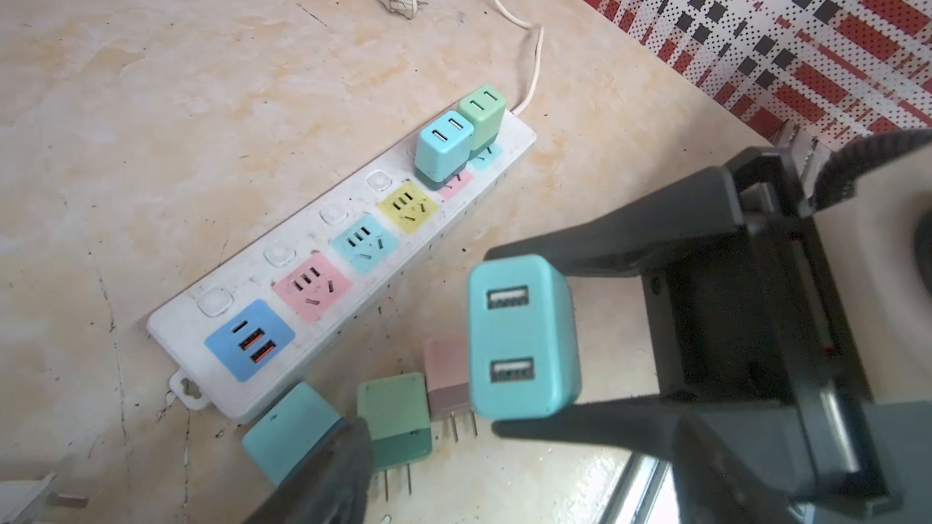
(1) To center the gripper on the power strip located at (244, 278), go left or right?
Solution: Left
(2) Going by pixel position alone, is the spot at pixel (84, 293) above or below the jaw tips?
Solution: Above
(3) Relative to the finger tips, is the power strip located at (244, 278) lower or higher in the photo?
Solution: Higher
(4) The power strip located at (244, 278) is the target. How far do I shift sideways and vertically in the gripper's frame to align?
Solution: Left 171 millimeters and down 60 millimeters
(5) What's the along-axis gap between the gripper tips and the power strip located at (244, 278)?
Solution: 143 millimeters
